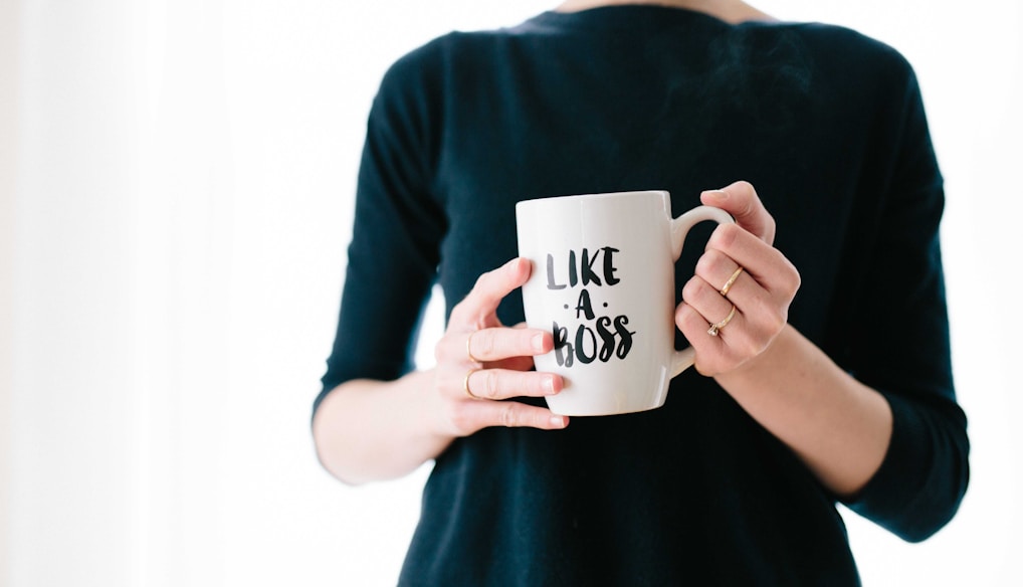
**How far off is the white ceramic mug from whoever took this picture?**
That's 0.653 metres.

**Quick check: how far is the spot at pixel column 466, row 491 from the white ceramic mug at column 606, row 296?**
Roughly 0.215 metres.

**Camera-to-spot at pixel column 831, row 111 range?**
0.838 metres or so.

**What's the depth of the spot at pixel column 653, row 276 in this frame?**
Roughly 0.660 metres.

